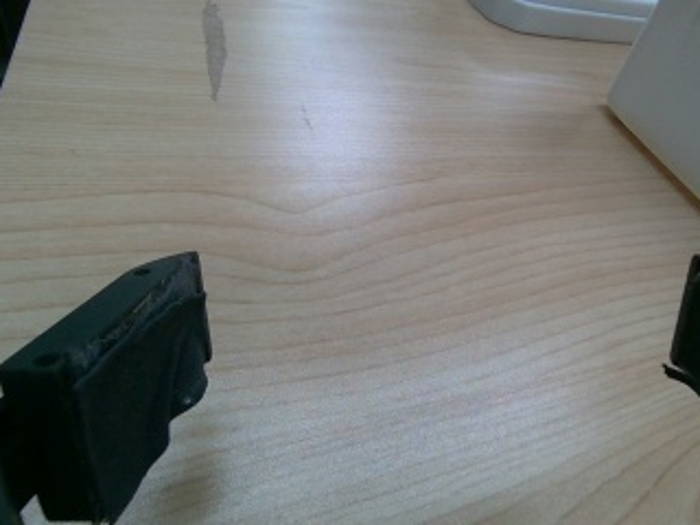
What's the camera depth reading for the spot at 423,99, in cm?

23.7 cm

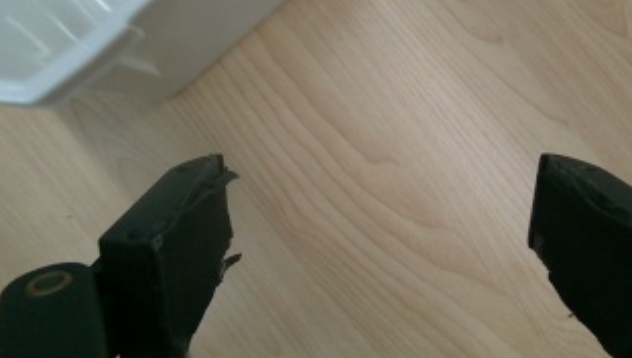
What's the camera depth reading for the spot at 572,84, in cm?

25.4 cm

